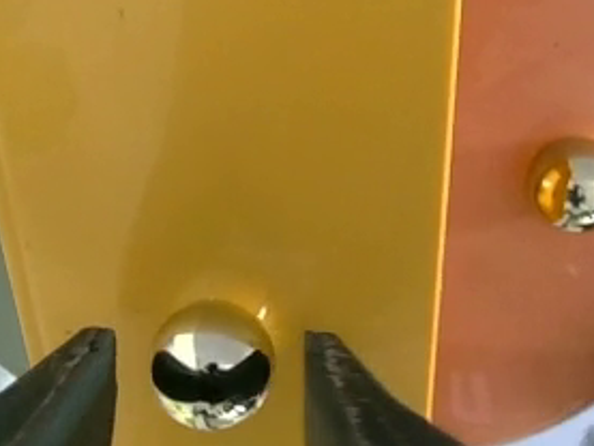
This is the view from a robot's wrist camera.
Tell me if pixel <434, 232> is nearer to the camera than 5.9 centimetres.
No.

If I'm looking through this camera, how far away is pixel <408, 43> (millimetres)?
About 130 millimetres.

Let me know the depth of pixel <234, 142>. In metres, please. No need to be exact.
About 0.14 metres.

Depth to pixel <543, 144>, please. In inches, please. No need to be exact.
About 8 inches.

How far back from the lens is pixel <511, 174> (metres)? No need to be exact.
About 0.22 metres.

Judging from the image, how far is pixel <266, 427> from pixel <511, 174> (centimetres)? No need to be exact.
About 10 centimetres.

